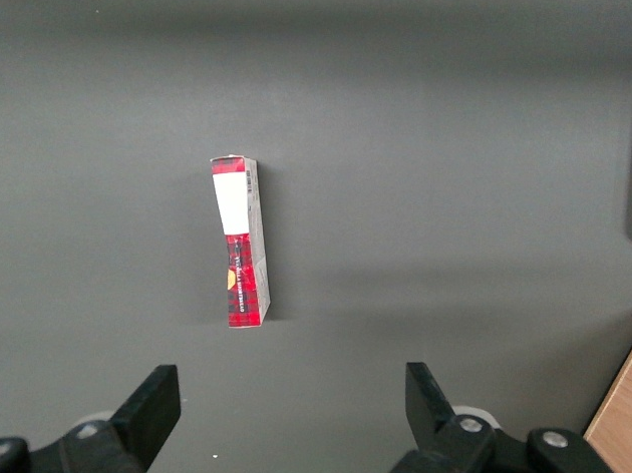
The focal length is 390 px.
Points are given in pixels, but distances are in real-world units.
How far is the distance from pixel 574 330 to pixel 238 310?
487mm

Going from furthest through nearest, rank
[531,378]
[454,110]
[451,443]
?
[531,378], [454,110], [451,443]

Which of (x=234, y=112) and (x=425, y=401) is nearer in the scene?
(x=425, y=401)

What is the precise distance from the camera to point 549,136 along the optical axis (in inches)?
20.60

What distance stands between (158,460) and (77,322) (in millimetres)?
256

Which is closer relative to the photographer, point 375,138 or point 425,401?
point 425,401

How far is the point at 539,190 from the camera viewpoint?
535 millimetres

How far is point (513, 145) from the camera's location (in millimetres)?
524

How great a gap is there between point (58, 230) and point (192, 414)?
335 mm

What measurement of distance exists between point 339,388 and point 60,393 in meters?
0.428

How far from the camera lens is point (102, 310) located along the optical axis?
1.857 ft

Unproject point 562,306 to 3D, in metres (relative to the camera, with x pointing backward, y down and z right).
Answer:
(-0.561, 0.102, 0.359)

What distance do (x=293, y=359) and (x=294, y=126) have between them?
1.102ft

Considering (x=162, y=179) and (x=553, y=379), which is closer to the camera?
(x=162, y=179)

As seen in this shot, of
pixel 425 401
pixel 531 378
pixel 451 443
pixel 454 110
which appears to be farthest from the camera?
pixel 531 378

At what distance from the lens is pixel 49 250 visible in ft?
1.810

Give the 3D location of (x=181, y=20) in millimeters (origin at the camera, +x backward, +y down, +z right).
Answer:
(-504, -279, -174)

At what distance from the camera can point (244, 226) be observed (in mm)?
463

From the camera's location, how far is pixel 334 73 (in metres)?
0.511

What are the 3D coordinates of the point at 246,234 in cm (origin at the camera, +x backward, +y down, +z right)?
(-46.7, -0.2, -8.4)

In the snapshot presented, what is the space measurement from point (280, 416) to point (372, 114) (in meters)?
0.467

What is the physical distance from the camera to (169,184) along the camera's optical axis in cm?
53.7

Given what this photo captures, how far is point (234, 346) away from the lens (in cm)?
57.6
